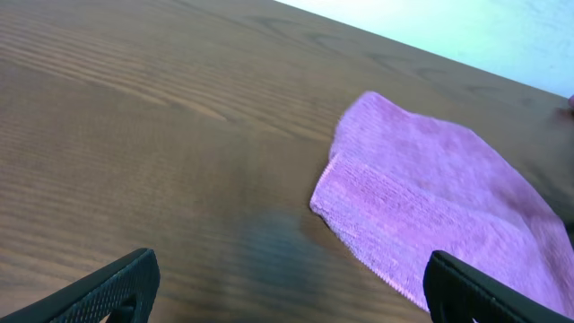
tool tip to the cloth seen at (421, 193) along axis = 200mm
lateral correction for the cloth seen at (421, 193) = right
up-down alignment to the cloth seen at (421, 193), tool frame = 98mm down
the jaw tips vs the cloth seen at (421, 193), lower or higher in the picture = lower
